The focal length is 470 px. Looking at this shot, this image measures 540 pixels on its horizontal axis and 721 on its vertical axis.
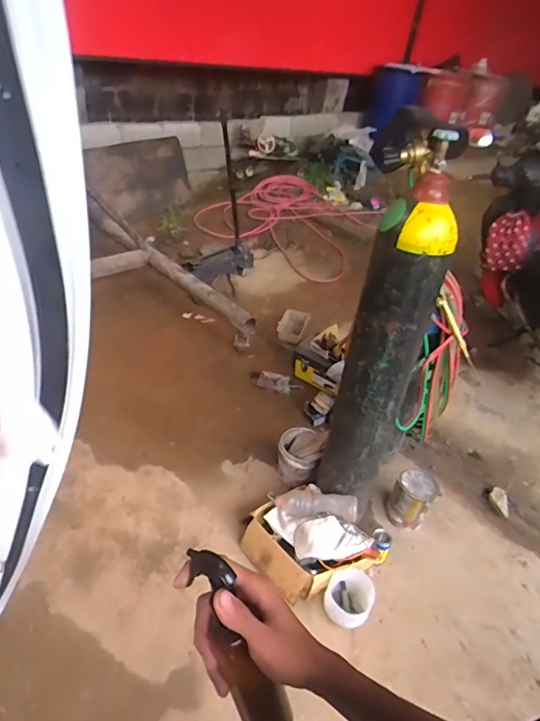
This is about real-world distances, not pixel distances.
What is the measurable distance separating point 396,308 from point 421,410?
2.584ft

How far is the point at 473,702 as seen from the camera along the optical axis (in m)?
1.27

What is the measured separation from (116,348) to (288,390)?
3.360 feet

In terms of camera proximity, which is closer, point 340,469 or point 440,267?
point 440,267

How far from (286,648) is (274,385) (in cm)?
217.1

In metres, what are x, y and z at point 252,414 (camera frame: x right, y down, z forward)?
(-0.089, 0.278, 2.393)

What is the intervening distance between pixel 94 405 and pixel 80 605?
1087mm

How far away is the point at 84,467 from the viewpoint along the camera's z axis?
222.4cm

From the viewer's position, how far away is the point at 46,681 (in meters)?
1.39

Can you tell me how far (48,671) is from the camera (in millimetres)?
1411

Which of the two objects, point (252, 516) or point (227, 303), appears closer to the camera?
point (252, 516)

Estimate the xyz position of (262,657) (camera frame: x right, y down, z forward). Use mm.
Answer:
(-6, 235, 369)

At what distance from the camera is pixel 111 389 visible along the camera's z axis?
2494 mm

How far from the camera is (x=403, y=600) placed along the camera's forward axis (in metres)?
1.53

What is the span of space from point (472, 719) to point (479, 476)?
889 millimetres

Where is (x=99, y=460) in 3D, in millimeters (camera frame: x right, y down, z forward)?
(-818, 481, 2243)

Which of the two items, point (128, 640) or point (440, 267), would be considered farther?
point (128, 640)

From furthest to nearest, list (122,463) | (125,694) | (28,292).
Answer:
(122,463) > (125,694) > (28,292)

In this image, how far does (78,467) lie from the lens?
7.259ft

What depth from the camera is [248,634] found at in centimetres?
37.2

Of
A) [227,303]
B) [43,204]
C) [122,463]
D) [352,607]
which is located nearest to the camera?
[43,204]

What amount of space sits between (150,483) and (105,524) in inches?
10.54

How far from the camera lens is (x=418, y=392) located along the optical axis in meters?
1.83
